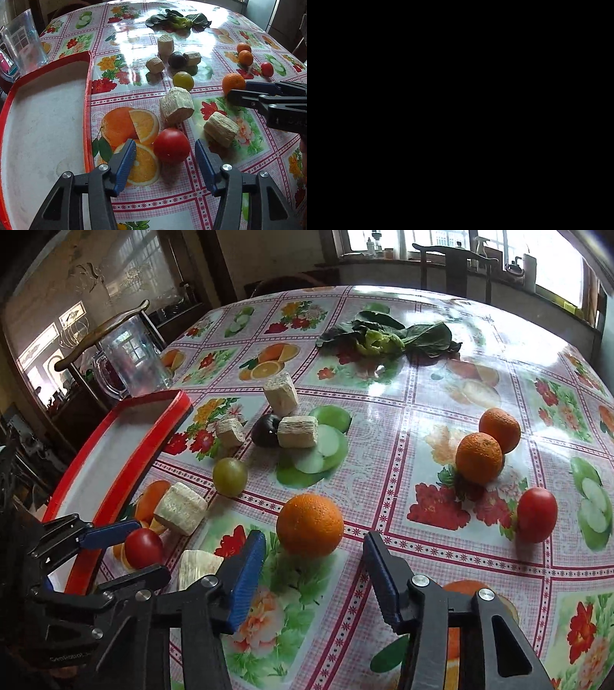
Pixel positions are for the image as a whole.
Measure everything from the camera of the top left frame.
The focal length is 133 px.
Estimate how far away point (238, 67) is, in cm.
22.4
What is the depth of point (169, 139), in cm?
10.7
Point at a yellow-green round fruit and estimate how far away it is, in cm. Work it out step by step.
Location: (183, 80)
Edge pixels: (173, 76), (194, 84)
Size in the image = sqrt((194 - 173)^2 + (84 - 76)^2) = 22 px
Actual size ≈ 2.8 cm
Depth = focal length * actual size / size in the image = 133 * 2.8 / 22 = 16.9 cm
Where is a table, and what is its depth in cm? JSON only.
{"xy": [137, 209], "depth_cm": 9.0}
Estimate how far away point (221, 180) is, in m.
0.067
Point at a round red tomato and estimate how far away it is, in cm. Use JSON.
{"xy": [172, 144], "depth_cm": 10.5}
